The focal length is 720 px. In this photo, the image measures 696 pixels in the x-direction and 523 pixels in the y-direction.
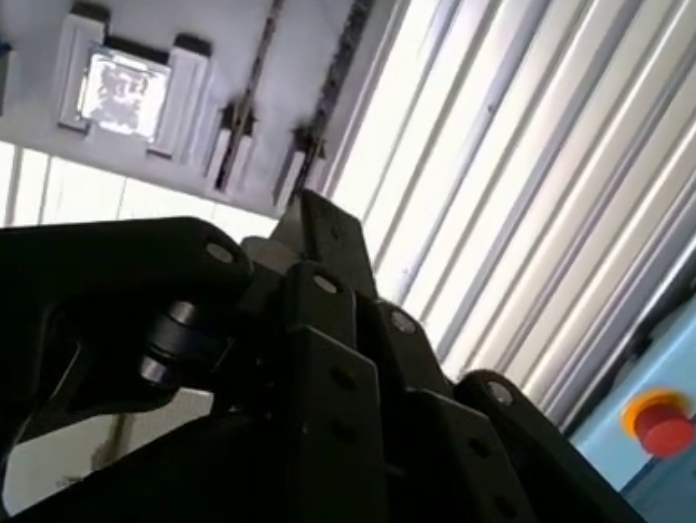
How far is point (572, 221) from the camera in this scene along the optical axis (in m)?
0.393

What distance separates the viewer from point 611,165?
378mm

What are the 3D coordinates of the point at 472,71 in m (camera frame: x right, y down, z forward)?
(0.059, -0.090, 0.346)

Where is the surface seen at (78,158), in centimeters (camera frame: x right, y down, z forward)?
(-13.3, -5.1, 34.2)

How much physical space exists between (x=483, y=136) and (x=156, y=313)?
0.287 meters

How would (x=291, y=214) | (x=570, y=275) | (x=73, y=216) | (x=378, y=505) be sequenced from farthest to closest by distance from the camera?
(x=570, y=275), (x=73, y=216), (x=291, y=214), (x=378, y=505)

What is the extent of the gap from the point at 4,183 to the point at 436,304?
24.3 centimetres

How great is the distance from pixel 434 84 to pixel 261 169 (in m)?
0.093

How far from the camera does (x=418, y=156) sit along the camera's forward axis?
1.200ft

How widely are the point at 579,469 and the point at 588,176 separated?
0.296 metres

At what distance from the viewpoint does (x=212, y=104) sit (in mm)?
333

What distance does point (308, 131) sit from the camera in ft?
1.130

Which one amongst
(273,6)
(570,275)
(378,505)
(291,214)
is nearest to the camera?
(378,505)

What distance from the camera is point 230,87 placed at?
331mm

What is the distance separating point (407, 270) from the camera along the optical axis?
15.77 inches

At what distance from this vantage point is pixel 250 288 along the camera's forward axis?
11.3 centimetres

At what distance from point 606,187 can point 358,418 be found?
0.332m

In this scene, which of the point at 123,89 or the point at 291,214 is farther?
the point at 123,89

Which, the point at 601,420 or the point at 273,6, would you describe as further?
the point at 601,420

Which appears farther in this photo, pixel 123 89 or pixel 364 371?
pixel 123 89

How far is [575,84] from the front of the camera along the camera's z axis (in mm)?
354

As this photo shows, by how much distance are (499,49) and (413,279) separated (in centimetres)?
13.1

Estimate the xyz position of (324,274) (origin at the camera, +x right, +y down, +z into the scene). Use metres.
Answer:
(-0.004, 0.002, 0.122)
